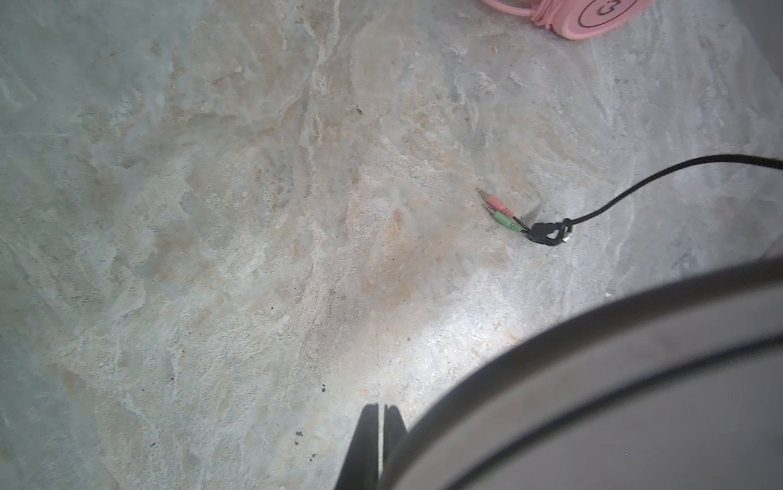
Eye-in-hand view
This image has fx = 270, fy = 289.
Getting the TCP in line with the pink headphones takes 226 mm right and 174 mm up.
In the pointing direction, the distance still to close between the jaws and the pink headphones is 314 mm.
